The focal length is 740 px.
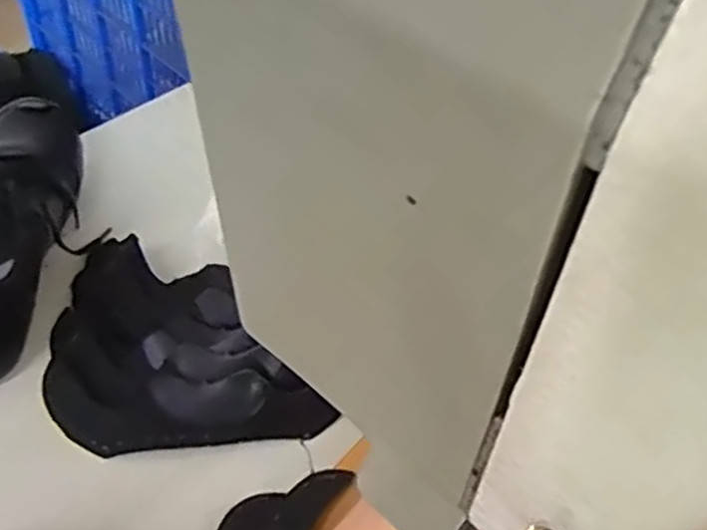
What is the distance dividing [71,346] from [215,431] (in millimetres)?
121

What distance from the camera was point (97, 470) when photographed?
0.47 m

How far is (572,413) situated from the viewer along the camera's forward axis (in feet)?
0.44

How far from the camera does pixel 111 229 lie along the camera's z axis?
610mm

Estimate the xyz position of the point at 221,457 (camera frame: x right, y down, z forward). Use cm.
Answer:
(-8.7, 12.7, 48.0)

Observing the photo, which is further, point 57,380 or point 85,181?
point 85,181

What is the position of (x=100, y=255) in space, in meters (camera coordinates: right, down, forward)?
(-0.199, -0.007, 0.572)

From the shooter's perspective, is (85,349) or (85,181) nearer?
(85,349)

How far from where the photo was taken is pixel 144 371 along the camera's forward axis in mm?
493

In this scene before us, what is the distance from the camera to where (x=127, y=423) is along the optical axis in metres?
0.48

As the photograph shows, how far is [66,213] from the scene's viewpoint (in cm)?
60.9

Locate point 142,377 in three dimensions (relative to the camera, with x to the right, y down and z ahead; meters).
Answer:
(-0.143, 0.076, 0.492)

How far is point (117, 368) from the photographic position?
19.49 inches

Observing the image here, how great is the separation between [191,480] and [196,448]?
22mm

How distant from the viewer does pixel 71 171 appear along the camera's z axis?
0.62 m

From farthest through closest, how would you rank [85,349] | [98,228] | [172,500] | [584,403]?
1. [98,228]
2. [85,349]
3. [172,500]
4. [584,403]

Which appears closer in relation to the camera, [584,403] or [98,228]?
[584,403]

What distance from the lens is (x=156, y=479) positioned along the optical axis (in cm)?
46.9

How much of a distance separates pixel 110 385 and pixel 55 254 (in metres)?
0.13

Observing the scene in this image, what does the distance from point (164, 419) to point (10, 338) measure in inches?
4.95

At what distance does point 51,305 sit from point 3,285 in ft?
0.24

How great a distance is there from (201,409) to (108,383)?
0.07 meters

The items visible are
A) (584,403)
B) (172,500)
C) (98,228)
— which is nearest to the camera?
(584,403)
